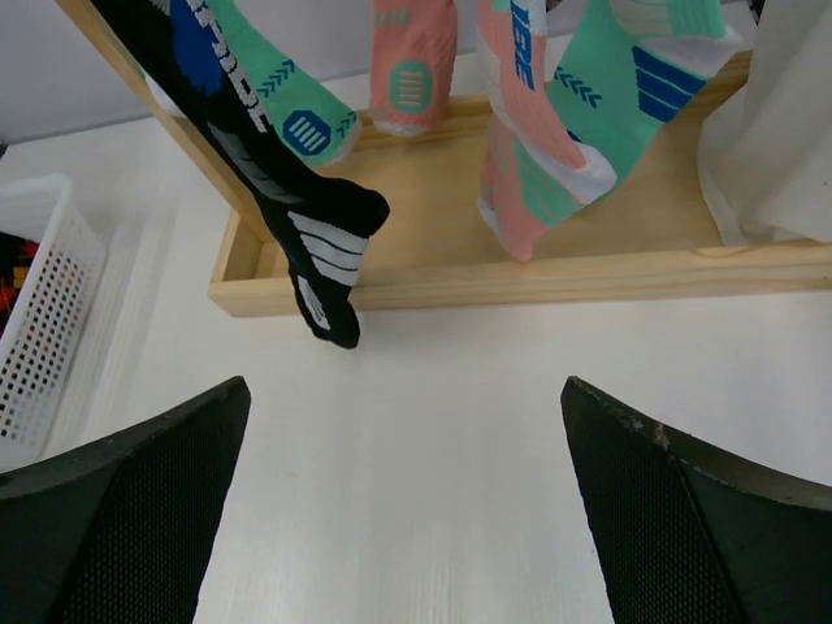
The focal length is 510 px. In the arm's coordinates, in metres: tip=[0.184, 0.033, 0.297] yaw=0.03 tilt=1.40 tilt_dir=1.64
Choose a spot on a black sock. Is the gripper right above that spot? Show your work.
Black sock: at (267, 156)
Going straight down, the gripper lands at: (503, 524)
Error right in the picture ≈ -0.071 m
Error up in the picture ≈ 0.128 m
Picture right, in the arm's axes = (cos(yaw), sin(yaw)) = (cos(0.03), sin(0.03)) = (1.000, 0.030)
Picture up, in the arm's axes = (-sin(yaw), cos(yaw)) = (-0.030, 1.000)
Move = error right × picture right + error up × picture up = -0.071 × (1.000, 0.030) + 0.128 × (-0.030, 1.000) = (-0.075, 0.126) m
Goal = tip + move = (0.184, 0.033) + (-0.075, 0.126) = (0.109, 0.159) m
Distance to move = √((-0.075)² + 0.126²) = 0.147 m
Lined up (within 0.02 m)? 0.147 ≥ 0.02, so no
